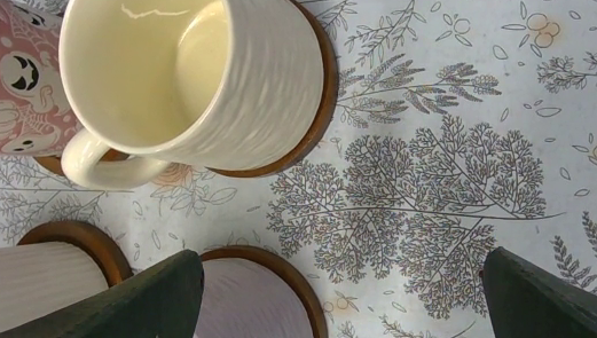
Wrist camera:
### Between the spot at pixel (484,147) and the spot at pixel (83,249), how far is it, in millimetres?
around 265 mm

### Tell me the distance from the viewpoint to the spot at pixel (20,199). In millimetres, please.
around 379 mm

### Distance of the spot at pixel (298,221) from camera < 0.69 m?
yes

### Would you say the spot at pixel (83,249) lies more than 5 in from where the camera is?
yes

